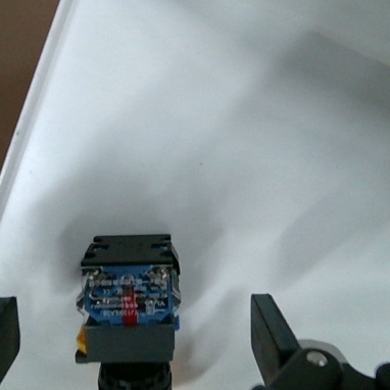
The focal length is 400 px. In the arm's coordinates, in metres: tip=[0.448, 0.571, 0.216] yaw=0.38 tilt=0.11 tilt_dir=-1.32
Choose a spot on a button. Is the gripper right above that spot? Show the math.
Button: pixel (129, 304)
Spot straight below the gripper: (134, 301)
Gap right in the image ≈ 0.001 m
Gap up in the image ≈ 0.015 m
Image right, in the arm's axes = (cos(yaw), sin(yaw)) = (cos(0.38), sin(0.38)) = (0.929, 0.371)
Image up, in the arm's axes = (-sin(yaw), cos(yaw)) = (-0.371, 0.929)
Move = gap right · image right + gap up · image up = 0.001 · (0.929, 0.371) + 0.015 · (-0.371, 0.929) = (-0.005, 0.014) m
Target = tip + move = (0.448, 0.571) + (-0.005, 0.014) = (0.443, 0.585) m
Distance to move = √((-0.005)² + 0.014²) = 0.015 m
Lined up (within 0.02 m)? 0.015 < 0.02, so yes
